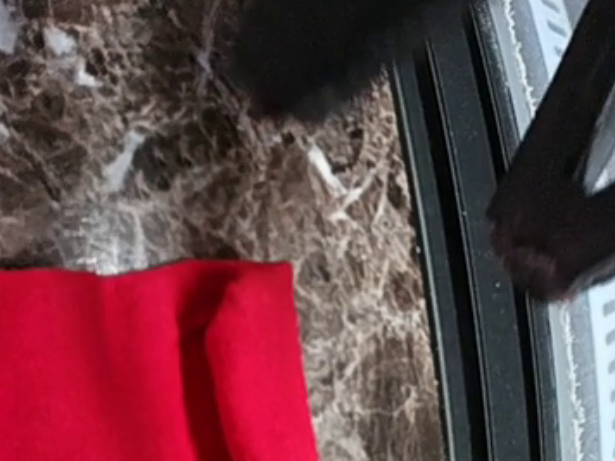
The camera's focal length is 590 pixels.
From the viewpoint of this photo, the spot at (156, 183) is 3.6 in away.
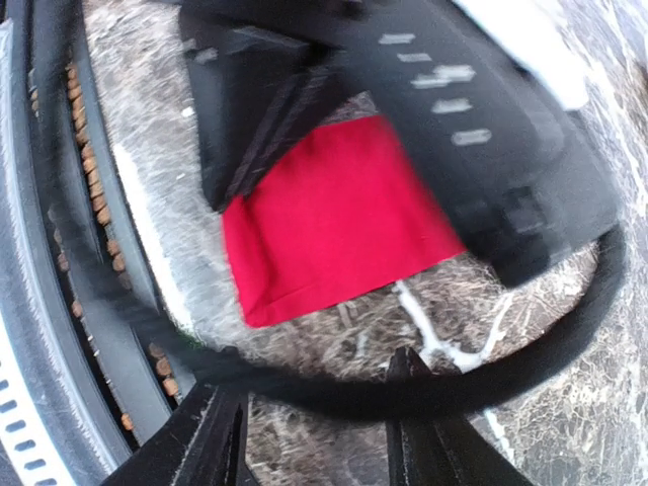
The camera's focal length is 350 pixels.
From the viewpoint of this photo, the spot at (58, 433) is 4.6 in away.
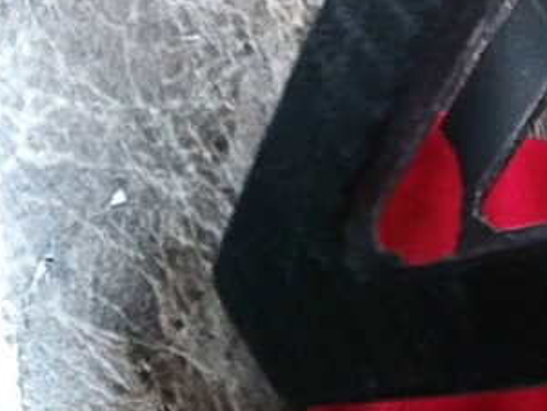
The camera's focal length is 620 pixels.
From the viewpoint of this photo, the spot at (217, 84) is 3.4 in away.
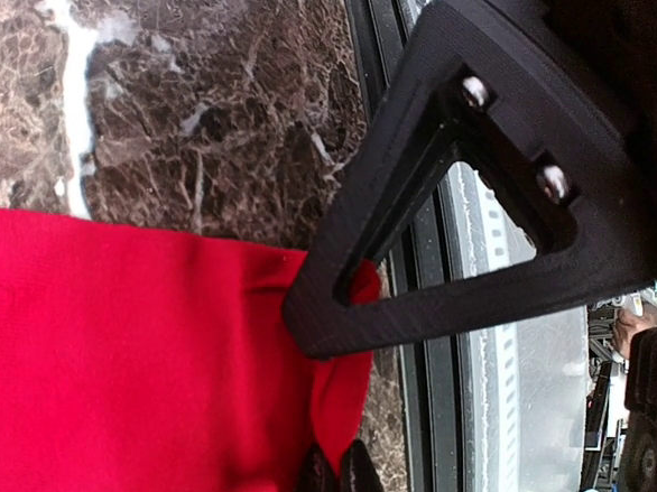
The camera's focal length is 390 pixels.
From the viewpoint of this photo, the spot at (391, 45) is 6.3 in away.
